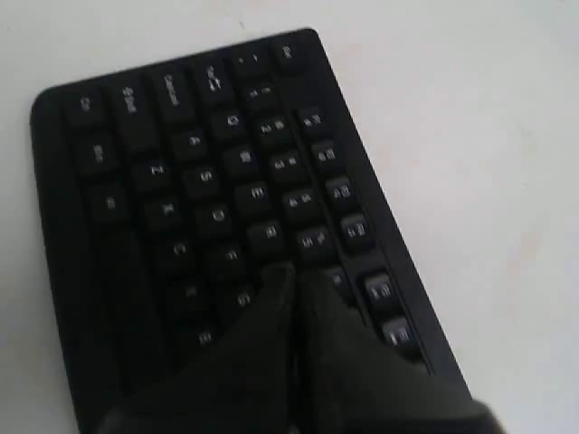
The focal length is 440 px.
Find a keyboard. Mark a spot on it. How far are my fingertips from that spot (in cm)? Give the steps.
Where the fingertips would meet: pixel (294, 324), depth: about 12.0 cm
Keyboard: pixel (195, 171), depth: about 19.4 cm
Ahead = object depth - fingertip depth = 19.4 - 12.0 = 7.4 cm
Right of the fingertips: about -4.2 cm
Down from the fingertips: about -4.6 cm
Distance = sqrt(ahead^2 + right^2 + down^2) = sqrt(7.4^2 + (-4.2)^2 + (-4.6)^2) = 9.7 cm
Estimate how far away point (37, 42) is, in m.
0.226
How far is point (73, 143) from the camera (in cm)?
19.5
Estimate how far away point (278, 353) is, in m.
0.074
